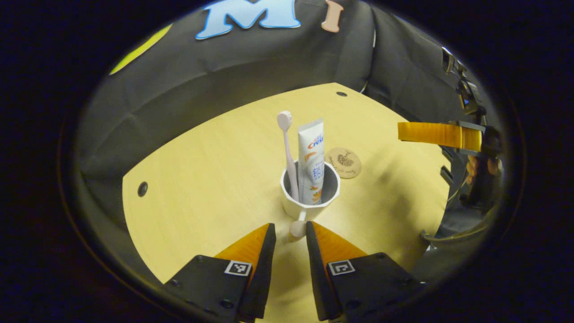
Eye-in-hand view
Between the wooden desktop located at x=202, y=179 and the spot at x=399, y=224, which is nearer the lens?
The spot at x=399, y=224.
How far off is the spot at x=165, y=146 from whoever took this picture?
About 39.2 cm.
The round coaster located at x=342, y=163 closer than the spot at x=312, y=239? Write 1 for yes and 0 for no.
0
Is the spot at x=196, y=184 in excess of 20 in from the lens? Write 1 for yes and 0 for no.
0
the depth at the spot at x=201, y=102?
About 43.6 cm.
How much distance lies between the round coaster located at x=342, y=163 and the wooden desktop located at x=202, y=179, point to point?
About 36.0 cm.
